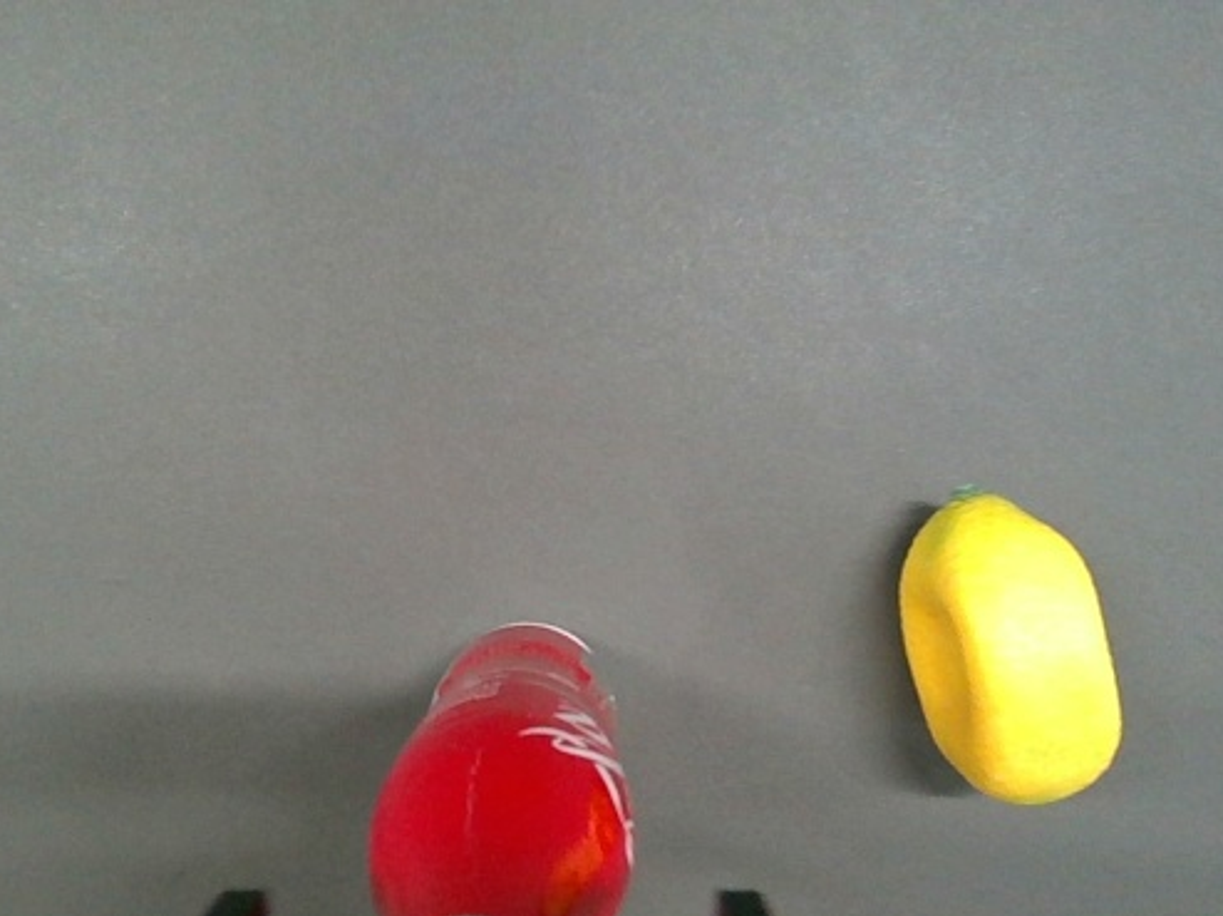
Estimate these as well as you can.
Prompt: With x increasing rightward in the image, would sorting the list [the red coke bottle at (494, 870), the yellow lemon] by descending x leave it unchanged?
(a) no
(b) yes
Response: a

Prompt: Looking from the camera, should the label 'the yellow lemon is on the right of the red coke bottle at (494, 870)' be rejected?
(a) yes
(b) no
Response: b

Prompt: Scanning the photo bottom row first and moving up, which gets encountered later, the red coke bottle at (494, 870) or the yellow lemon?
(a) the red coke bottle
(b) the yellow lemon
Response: b

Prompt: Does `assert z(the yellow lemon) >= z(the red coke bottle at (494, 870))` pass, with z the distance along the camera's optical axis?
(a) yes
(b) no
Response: a

